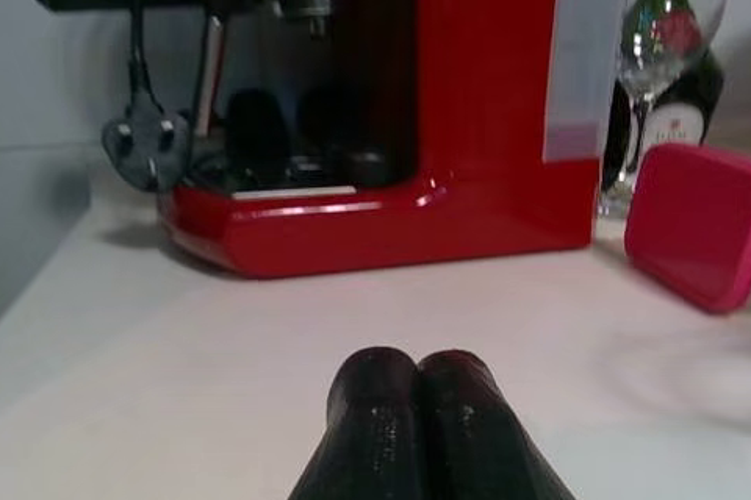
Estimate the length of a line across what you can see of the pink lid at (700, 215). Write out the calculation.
Actual span ≈ 6.6 cm
Endpoints: (677, 293), (721, 151)
Span in pixels = √((721 − 677)² + (293 − 151)²) = 149 px
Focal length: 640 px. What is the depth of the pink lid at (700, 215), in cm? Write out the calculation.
Depth = focal length × actual span ÷ span in pixels = 640 × 6.6 ÷ 149 = 28.3 cm
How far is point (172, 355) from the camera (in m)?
0.252
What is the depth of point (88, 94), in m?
0.480
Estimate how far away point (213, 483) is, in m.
0.179
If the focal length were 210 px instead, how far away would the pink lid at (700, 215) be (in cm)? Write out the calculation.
Depth = focal length × actual span ÷ span in pixels = 210 × 6.6 ÷ 149 = 9.3 cm
